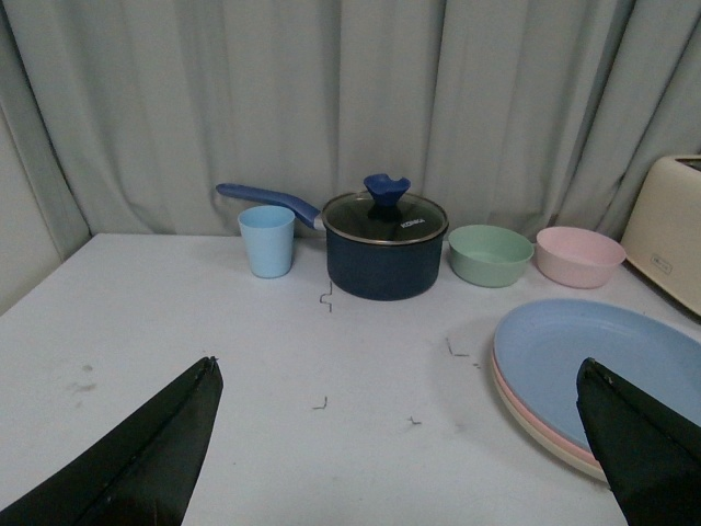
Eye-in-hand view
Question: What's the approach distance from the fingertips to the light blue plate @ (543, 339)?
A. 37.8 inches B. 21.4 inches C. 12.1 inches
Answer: C.

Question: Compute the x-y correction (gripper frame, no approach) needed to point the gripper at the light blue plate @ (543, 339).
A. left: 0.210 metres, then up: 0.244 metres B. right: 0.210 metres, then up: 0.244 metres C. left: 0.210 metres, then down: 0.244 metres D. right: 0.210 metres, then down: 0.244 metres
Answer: D.

